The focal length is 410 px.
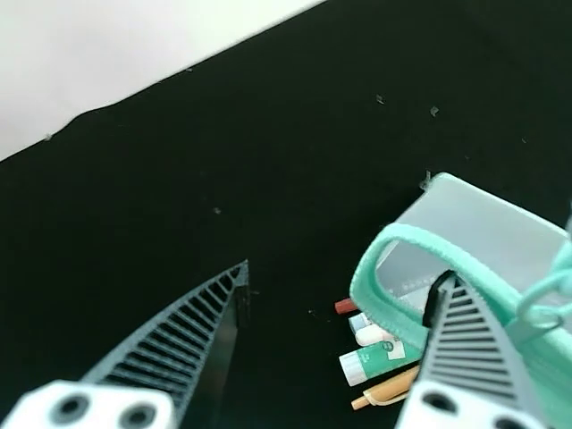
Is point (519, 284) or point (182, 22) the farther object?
point (182, 22)

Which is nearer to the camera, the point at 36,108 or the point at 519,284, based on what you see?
the point at 519,284

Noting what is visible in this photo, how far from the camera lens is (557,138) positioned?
11.69 inches

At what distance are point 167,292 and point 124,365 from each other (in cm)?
23.5

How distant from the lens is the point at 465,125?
31.7cm

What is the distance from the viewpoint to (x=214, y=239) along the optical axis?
32.3cm

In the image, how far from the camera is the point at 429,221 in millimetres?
290

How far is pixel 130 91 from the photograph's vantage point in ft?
1.317

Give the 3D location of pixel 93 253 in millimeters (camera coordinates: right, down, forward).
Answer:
(-154, 37, 343)

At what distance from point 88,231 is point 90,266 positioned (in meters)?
0.033

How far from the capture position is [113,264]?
335mm

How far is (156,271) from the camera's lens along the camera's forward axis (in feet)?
1.061

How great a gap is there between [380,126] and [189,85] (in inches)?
7.42

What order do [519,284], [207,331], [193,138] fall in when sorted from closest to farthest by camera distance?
[207,331]
[519,284]
[193,138]

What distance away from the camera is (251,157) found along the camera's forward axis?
34.8cm

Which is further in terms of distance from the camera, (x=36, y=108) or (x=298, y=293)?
(x=36, y=108)

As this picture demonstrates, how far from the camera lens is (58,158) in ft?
1.283

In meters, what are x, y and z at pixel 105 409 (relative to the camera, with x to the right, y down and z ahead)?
(-0.030, 0.035, 0.070)

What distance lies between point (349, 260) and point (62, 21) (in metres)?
0.352

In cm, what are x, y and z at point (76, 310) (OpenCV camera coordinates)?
(-15.9, 8.1, 32.5)

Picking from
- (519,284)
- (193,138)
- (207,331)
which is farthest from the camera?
(193,138)

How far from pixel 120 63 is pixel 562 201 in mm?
407

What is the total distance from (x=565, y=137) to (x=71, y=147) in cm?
42.0
